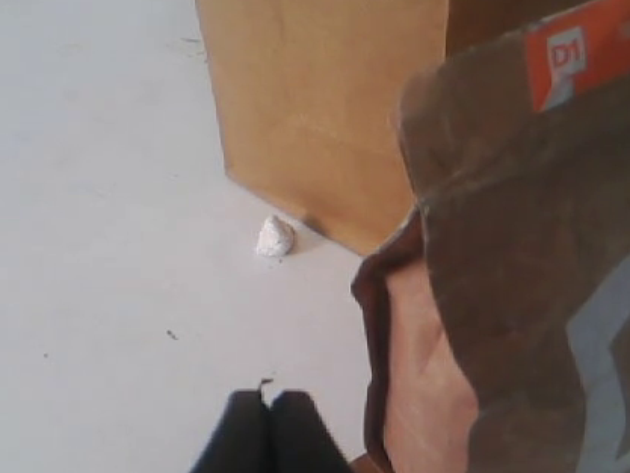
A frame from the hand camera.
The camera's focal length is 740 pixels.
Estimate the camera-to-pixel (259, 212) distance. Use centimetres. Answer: 37.5 centimetres.
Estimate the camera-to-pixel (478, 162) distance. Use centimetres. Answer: 14.0 centimetres.
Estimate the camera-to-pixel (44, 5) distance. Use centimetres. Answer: 62.8 centimetres.
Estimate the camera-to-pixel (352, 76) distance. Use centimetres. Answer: 27.8 centimetres.
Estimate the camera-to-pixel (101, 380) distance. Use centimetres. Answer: 29.9 centimetres.
